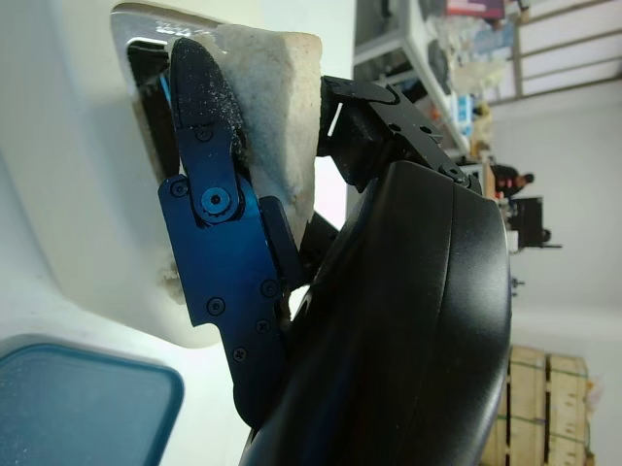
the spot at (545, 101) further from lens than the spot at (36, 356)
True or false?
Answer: true
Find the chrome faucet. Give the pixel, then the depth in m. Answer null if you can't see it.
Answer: null
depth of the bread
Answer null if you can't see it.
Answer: 0.08 metres
